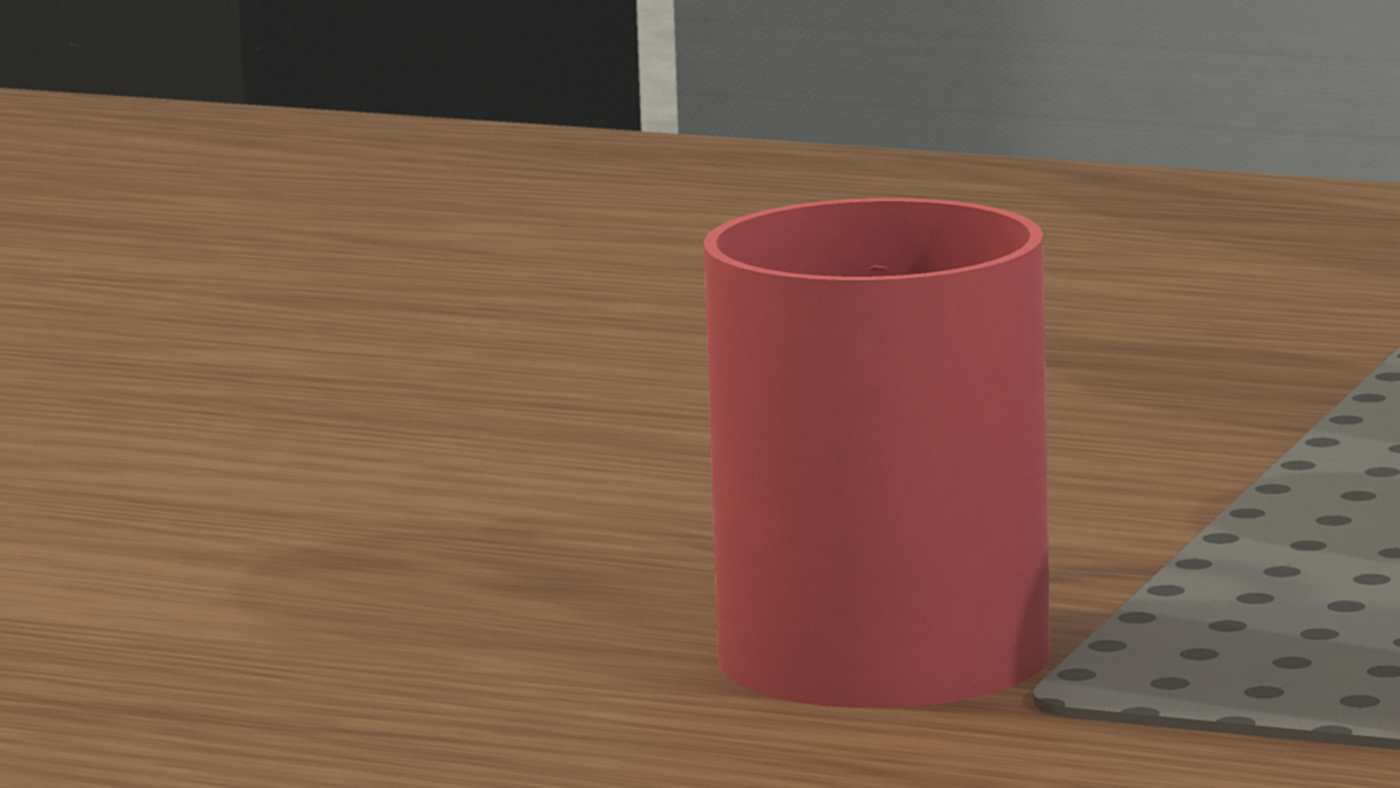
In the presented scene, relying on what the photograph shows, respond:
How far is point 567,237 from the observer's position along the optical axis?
187.2cm

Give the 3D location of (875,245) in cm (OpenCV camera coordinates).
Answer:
(4.4, -3.7, 144.9)

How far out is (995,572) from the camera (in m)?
1.399

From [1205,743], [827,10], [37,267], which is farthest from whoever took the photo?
[827,10]

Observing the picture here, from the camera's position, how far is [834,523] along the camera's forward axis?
1.387m

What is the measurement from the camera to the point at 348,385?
1.703 metres

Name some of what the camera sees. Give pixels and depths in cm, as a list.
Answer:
- mug (878,451): 138.0 cm

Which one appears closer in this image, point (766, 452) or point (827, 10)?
point (766, 452)

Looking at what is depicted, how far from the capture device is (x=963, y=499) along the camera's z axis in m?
1.388

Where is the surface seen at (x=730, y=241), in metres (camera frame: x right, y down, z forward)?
(0.008, -0.038, 1.425)

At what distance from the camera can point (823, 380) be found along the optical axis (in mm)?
1378

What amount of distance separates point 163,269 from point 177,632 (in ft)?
1.275

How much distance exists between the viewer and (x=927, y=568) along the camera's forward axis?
138.9 centimetres

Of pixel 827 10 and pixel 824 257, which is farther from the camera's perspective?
pixel 827 10

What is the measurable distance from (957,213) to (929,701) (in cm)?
12.7

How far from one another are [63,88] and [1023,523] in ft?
4.696

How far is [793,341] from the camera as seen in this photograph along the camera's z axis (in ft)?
4.522

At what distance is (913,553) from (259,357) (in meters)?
0.399
